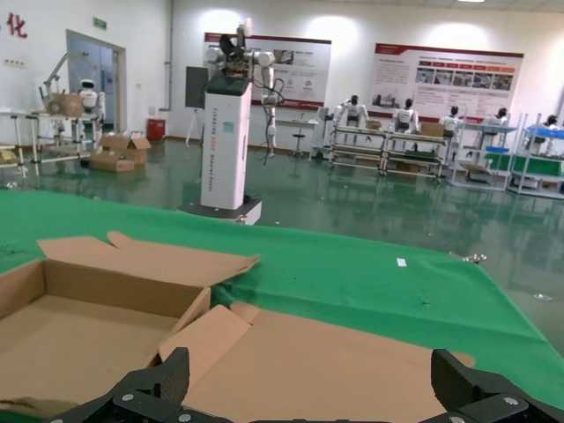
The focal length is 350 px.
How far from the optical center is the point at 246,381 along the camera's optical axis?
1.144 feet

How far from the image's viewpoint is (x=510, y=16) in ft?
19.030

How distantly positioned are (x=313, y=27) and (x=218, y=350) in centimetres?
690.3

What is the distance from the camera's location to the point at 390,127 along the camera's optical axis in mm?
6138

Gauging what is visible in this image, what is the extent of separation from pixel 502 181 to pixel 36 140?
711.8cm

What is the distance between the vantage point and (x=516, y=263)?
2.952 metres

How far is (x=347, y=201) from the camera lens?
14.083 feet

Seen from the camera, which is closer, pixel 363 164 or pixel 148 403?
pixel 148 403

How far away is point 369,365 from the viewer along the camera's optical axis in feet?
1.317

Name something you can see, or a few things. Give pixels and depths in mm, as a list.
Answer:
- plain lid [352,353]: 419 mm
- empty box [71,338]: 403 mm

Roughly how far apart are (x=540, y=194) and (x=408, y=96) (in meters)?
2.729

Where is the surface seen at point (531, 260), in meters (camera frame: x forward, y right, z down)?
(3.027, 2.198, 0.415)

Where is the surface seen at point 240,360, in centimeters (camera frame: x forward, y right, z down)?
(37.8, -4.8, 16.2)

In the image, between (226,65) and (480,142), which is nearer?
(226,65)

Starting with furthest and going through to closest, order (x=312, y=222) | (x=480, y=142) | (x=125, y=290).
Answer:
(x=480, y=142), (x=312, y=222), (x=125, y=290)

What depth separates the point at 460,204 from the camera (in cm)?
468.6

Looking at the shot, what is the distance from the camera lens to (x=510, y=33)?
584.2 cm

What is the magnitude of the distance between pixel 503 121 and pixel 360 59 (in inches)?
107.44
